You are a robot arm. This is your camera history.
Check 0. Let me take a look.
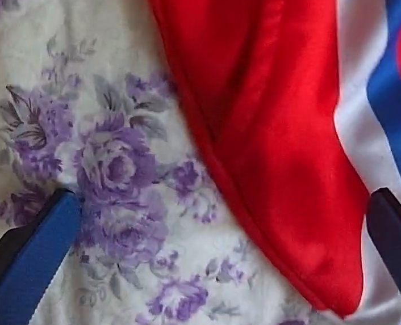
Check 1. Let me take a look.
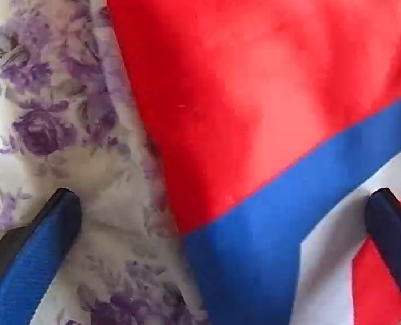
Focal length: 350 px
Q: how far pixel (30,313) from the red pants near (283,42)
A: Estimated: 10.5 cm.
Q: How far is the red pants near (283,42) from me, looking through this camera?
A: It's roughly 9.6 cm from the lens.
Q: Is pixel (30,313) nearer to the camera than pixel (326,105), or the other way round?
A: The closer one is pixel (30,313).
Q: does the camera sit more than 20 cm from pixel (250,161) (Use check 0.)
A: no
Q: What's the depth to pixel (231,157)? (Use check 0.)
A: 10.3 cm or so.
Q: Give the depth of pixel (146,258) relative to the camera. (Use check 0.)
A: Close to 11.4 cm.
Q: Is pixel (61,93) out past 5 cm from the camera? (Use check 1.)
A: yes
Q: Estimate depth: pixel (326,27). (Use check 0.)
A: Its depth is about 9.6 cm.
